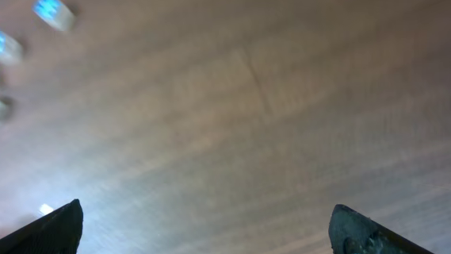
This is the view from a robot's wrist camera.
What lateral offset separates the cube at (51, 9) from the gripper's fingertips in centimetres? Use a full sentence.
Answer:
Measured sideways from the fingers, the position of the cube at (51, 9) is 22.6cm to the left.
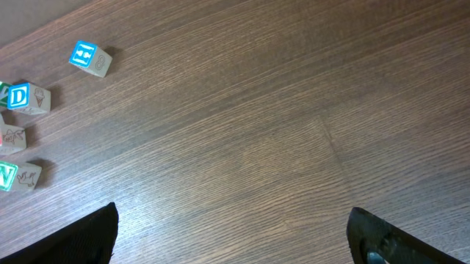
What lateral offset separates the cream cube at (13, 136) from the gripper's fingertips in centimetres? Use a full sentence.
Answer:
Measured sideways from the fingers, the position of the cream cube at (13, 136) is 27.8cm to the left.
